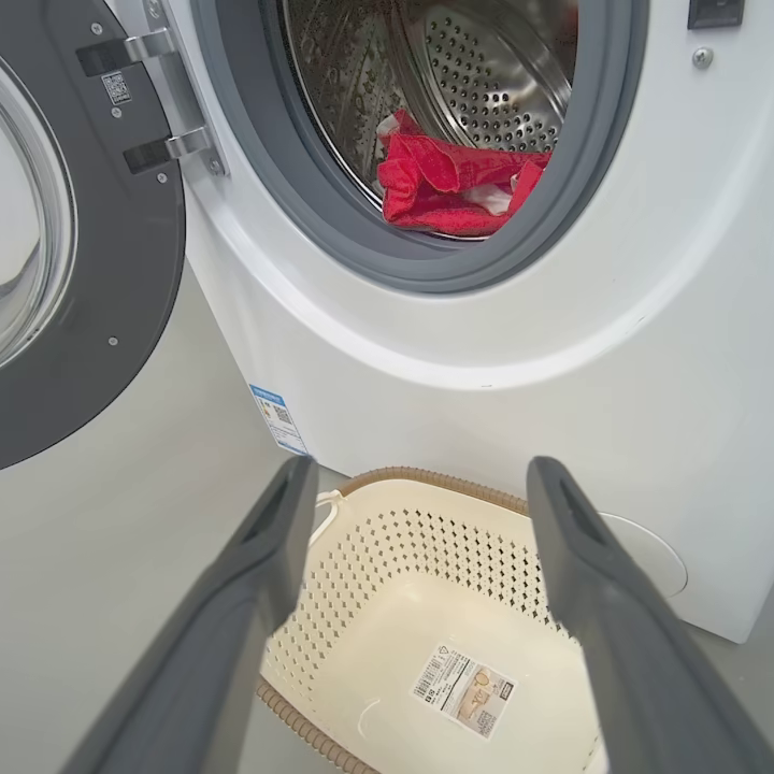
- Tell me how wide the warning sticker at <464, 689> is. No need to be exact.
- 2 in.
- From this vantage point, how far off is the warning sticker at <464, 689>? No need to be exact.
- 17 in.
- Measure longest side of the warning sticker at <464, 689>. No need to be exact.
- 3 in.
